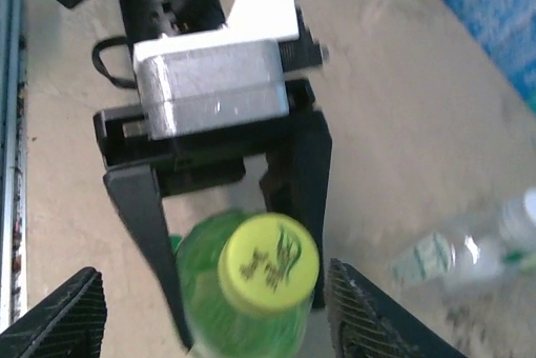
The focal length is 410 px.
- When the yellow-green cap seen at [268, 263] is moved to the white bottle seen at [478, 249], does it go right or left in the photo?
1: left
2: right
- 2: right
- Looking at the image, are the gripper's fingertips to the left or to the right of the white cap seen at [535, 196]?
1: left
2: right
- 1: left
- Does the green bottle lie within 0.82 cm of the gripper's aim line?
1: No
2: Yes
- 1: No
